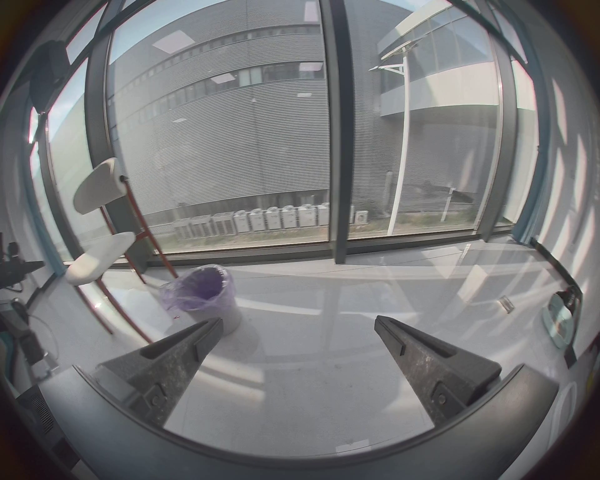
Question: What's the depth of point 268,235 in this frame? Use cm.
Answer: ~100.1 centimeters

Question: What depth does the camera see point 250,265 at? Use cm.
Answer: ~98.4 centimeters

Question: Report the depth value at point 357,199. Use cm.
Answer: ~88.3 centimeters

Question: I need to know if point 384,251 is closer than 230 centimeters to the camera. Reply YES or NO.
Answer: YES

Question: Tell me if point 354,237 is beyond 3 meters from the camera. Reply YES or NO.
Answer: NO

